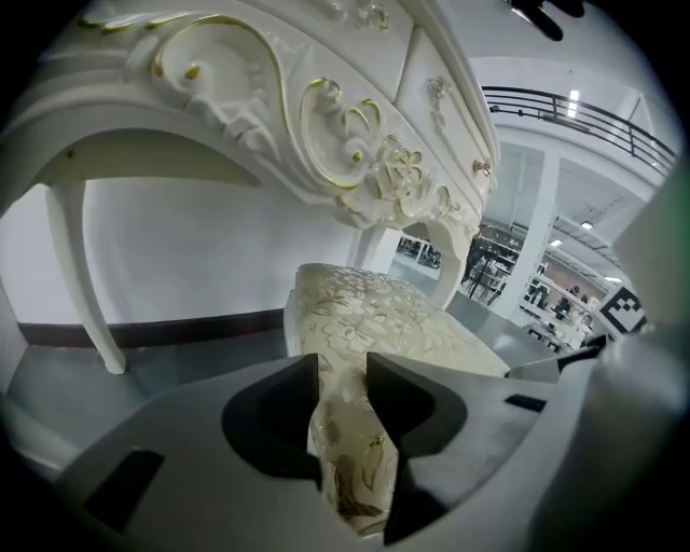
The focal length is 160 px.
Question: Tell me how far it is between pixel x=245, y=286 and pixel x=208, y=185. Measure in centimeters. Format: JSON
Answer: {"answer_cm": 36.3}

Question: From the camera, how far is pixel x=327, y=135? Measure in centimeters. Format: JSON
Answer: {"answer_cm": 6.3}

Question: How far away does pixel x=263, y=305 sit from the point where this was shot? Measure in centimeters. Format: JSON
Answer: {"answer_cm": 64.3}

